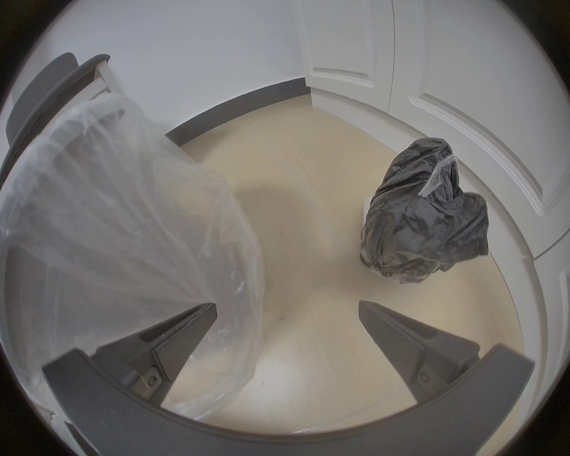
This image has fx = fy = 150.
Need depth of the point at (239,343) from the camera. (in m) 0.185
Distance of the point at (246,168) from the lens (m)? 0.378
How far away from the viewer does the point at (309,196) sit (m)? 0.288
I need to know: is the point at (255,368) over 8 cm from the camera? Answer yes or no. yes
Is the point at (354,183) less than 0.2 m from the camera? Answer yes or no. no
